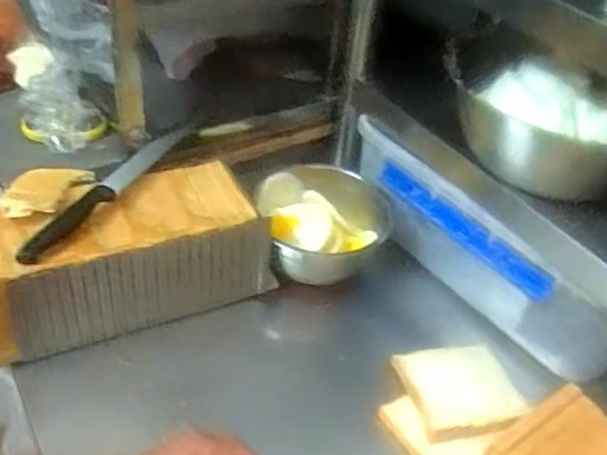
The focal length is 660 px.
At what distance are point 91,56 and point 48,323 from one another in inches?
12.69

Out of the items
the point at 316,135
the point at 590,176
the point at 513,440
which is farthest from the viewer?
the point at 316,135

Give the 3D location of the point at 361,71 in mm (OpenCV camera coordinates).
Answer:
(77, -207, 868)

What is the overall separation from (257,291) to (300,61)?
0.41 m

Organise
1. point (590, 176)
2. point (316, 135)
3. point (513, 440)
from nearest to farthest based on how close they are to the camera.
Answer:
1. point (513, 440)
2. point (590, 176)
3. point (316, 135)

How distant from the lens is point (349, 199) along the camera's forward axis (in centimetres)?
84.8

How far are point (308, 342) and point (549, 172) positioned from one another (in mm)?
340

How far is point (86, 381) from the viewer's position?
719 mm

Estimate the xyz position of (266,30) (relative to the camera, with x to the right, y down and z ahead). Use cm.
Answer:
(-5.4, -28.7, 96.0)

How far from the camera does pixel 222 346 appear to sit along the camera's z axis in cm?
77.4

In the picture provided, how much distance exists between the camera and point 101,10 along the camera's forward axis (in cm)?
71.6

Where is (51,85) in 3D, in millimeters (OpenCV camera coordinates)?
(-319, -181, 844)

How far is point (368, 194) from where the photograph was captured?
84.1 centimetres

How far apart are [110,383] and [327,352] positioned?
0.25 m

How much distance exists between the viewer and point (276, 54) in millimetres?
1030

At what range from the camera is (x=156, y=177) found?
2.498ft

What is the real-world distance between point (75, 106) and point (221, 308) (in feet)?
1.05

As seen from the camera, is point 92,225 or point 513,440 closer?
point 513,440

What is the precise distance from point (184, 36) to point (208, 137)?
18.0cm

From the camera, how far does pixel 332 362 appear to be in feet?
2.59

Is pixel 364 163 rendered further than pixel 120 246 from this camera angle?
Yes

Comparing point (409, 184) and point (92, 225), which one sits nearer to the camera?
point (92, 225)

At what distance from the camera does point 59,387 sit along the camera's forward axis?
0.72m
